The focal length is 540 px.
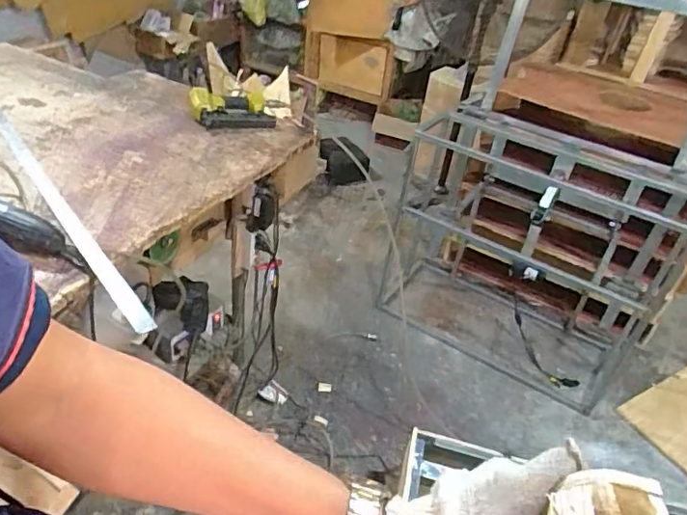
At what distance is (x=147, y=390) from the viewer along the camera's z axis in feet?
1.15

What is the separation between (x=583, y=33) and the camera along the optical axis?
6.312 feet

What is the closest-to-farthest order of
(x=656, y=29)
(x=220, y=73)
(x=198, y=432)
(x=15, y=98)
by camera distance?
(x=198, y=432)
(x=15, y=98)
(x=656, y=29)
(x=220, y=73)

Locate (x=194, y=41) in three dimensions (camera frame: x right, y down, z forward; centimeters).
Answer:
(-71.8, -103.7, 256.4)

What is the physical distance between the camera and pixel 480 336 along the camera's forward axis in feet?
6.14

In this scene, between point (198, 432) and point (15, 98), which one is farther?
point (15, 98)

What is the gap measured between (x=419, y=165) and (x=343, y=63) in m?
0.70

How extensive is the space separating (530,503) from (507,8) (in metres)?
1.93

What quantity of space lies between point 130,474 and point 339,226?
193.8 cm

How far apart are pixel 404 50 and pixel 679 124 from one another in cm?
121.6

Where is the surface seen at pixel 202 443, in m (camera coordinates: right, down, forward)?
(-0.093, 0.122, 0.351)

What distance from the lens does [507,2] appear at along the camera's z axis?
188.6 centimetres

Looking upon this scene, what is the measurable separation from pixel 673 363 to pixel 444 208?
86.6cm

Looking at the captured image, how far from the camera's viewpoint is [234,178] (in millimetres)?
1169

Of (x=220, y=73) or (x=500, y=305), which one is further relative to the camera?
(x=220, y=73)

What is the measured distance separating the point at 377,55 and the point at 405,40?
0.612ft

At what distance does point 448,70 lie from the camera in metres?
2.31

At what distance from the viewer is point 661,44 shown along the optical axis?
171.6 centimetres

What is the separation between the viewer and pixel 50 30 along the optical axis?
7.207 feet

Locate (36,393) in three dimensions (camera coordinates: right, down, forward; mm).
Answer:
(-188, 83, 322)

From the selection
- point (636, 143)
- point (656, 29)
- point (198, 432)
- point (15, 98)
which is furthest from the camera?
point (656, 29)

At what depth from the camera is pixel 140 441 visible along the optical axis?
33.9cm
